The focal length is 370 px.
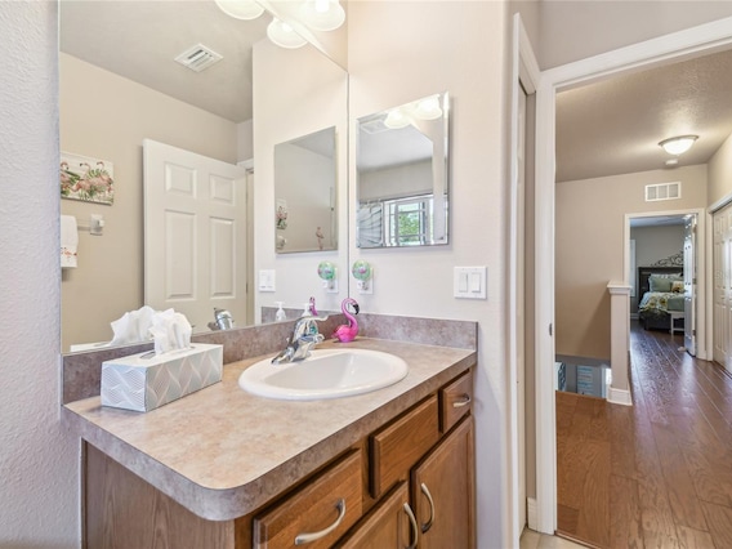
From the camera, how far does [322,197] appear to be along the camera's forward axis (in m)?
1.68

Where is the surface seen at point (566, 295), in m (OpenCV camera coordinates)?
(3.04, 0.32, 5.82)

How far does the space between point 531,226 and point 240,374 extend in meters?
1.42

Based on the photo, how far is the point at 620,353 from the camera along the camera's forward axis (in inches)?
134

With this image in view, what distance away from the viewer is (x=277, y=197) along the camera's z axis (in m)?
1.49

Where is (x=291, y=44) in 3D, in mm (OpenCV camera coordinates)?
(-295, -906, 1447)

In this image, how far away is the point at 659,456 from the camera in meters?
2.39

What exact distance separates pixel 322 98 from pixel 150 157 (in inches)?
35.5

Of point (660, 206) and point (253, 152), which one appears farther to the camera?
point (660, 206)

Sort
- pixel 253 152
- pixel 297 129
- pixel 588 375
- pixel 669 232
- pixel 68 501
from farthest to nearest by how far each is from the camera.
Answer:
pixel 669 232 > pixel 588 375 > pixel 297 129 > pixel 253 152 > pixel 68 501

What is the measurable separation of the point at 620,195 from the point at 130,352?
251 inches

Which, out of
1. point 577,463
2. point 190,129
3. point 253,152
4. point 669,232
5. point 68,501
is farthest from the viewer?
point 669,232

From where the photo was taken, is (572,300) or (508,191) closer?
(508,191)

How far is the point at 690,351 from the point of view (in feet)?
17.9

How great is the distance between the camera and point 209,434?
0.63 m

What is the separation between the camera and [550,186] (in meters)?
1.68

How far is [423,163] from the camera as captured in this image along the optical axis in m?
1.48

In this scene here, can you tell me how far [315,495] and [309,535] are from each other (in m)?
0.06

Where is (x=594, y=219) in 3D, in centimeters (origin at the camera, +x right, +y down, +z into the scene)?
(337, -81, 566)

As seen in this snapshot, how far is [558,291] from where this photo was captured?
5804 millimetres

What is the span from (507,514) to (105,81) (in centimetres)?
181

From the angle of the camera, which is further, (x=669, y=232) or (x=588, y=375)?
(x=669, y=232)

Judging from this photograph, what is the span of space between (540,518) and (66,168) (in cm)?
217
